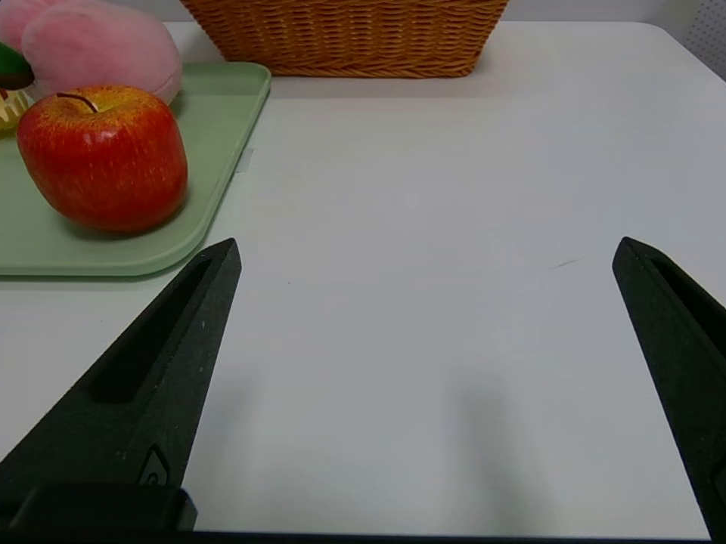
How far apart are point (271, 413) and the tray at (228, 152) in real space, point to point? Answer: 21.9 cm
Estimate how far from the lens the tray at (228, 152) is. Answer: 35.2 cm
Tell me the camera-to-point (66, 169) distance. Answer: 24.1 cm
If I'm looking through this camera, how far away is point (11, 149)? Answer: 35.8 cm
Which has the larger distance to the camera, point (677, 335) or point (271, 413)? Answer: point (271, 413)
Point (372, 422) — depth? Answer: 19.0 cm
